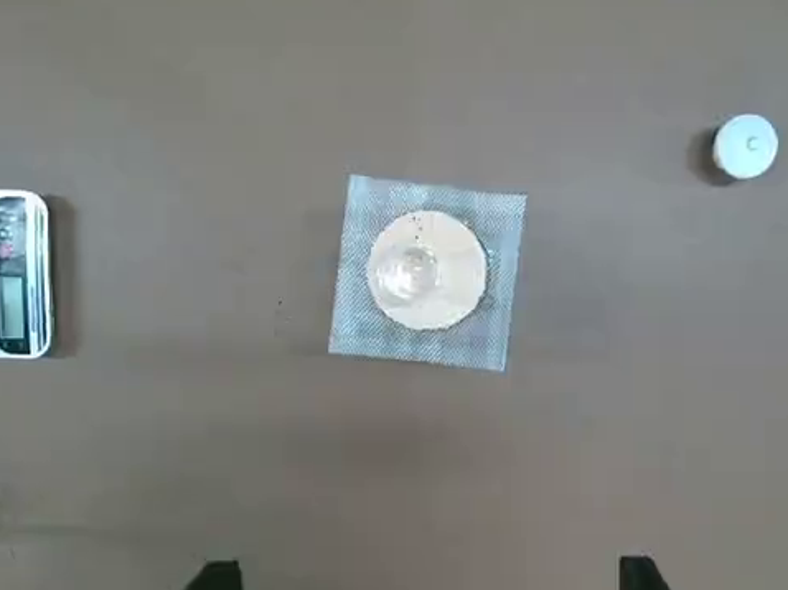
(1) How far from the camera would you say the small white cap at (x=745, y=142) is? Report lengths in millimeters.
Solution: approximately 530 mm
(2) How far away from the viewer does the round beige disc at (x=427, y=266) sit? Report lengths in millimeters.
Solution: approximately 443 mm
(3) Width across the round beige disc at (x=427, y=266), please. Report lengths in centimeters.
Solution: approximately 8.1 cm
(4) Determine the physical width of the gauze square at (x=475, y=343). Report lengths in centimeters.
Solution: approximately 12.5 cm
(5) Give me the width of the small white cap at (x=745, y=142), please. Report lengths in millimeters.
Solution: approximately 52 mm
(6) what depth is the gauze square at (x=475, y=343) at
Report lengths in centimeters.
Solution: approximately 45.7 cm
